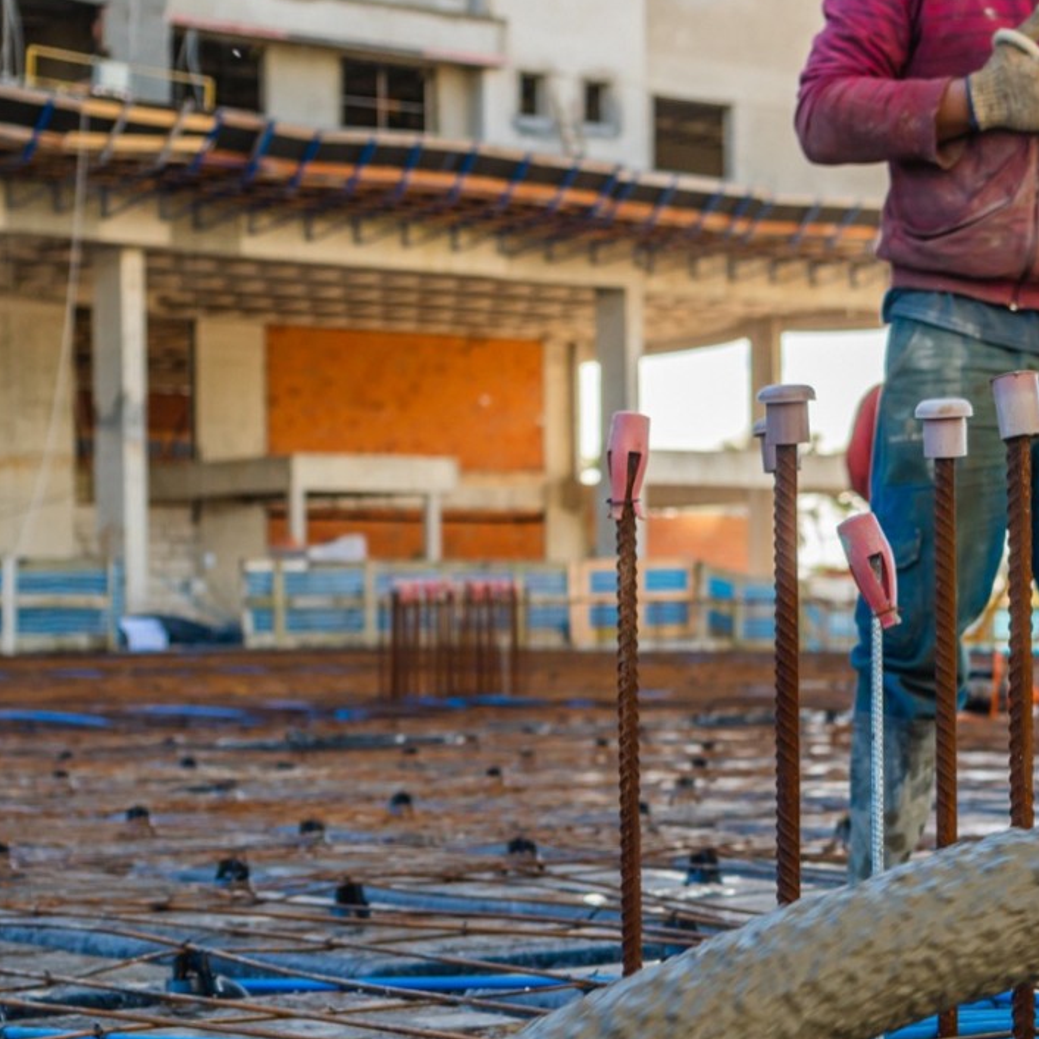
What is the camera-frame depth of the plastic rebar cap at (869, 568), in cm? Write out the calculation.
Edges: (857, 512), (892, 626)
True size parallel to the image plane ≈ 17.3 cm
Size in the image = √((892 - 857)² + (626 - 512)²) = 119 px
Focal length ≈ 2340 px
Distance from the camera = focal length × true size / size in the image = 2340 × 17.3 / 119 = 340.2 cm
